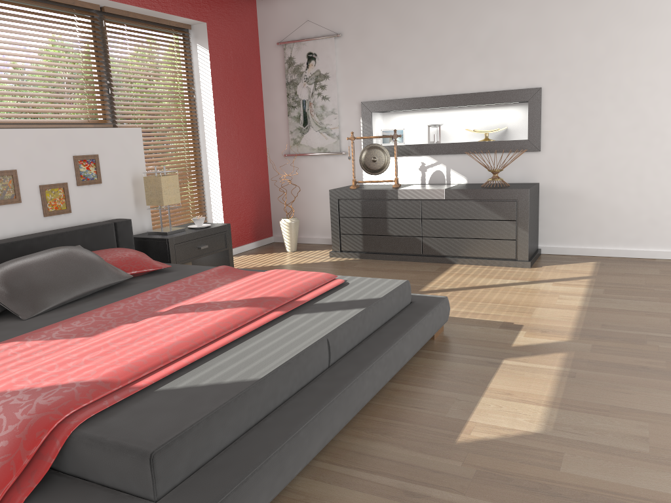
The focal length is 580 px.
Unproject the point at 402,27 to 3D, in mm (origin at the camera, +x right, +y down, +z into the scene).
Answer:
(587, -1974, 5125)

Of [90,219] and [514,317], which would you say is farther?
[90,219]

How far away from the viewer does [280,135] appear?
5902 millimetres

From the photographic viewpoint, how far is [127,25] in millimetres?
4554

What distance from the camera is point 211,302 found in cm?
258

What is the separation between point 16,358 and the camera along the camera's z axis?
2065mm

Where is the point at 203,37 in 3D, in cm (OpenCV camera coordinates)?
(-117, -189, 514)

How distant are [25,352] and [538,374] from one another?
2.06 m

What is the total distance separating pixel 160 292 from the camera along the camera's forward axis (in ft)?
9.35

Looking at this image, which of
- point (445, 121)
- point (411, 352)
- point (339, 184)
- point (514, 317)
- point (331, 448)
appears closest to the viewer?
point (331, 448)

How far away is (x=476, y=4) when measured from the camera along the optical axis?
189 inches

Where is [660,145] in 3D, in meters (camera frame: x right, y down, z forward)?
(2.46, -0.80, 4.40)

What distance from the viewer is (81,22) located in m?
4.17

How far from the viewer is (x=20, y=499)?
1.44m

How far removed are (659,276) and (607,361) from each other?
178 cm

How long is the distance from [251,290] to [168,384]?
0.96 meters

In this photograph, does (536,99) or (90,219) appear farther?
(536,99)

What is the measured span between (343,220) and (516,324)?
7.39 ft

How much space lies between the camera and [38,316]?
8.79ft

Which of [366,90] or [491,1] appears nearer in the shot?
[491,1]

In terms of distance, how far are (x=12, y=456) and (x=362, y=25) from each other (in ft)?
15.4

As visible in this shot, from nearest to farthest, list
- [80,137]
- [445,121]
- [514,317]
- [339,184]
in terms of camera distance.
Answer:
[514,317] < [80,137] < [445,121] < [339,184]

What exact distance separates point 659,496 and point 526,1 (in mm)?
4050
